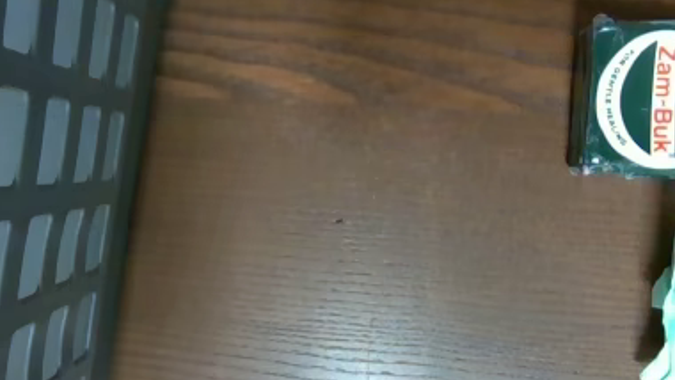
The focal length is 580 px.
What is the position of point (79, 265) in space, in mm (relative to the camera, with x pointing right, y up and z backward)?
(-103, -31, -238)

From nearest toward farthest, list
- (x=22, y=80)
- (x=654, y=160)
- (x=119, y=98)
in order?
(x=22, y=80) < (x=654, y=160) < (x=119, y=98)

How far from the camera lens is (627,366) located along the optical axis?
0.824ft

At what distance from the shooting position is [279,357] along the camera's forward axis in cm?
27.6

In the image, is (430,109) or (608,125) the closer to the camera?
(608,125)

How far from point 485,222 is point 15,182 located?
18.3 centimetres

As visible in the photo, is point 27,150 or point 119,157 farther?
point 119,157

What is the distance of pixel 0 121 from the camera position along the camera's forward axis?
0.565ft

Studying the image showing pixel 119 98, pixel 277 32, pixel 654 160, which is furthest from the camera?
pixel 277 32

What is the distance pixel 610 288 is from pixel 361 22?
0.167 meters

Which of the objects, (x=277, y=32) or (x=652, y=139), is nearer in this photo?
(x=652, y=139)

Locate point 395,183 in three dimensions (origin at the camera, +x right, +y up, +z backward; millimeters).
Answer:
(27, 3, -267)

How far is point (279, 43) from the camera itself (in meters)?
0.275

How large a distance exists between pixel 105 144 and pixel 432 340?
0.165 metres

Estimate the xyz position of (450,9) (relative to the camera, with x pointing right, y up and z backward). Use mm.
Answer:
(51, 80, -263)

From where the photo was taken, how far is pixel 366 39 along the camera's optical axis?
26.9 cm

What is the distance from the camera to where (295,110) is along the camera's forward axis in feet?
0.899

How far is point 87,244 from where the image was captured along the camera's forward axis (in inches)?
9.63

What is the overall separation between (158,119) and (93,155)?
5.3cm

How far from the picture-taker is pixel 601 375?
0.830ft

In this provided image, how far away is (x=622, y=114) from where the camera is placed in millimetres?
228

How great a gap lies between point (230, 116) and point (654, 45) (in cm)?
18.6

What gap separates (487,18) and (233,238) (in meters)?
0.155
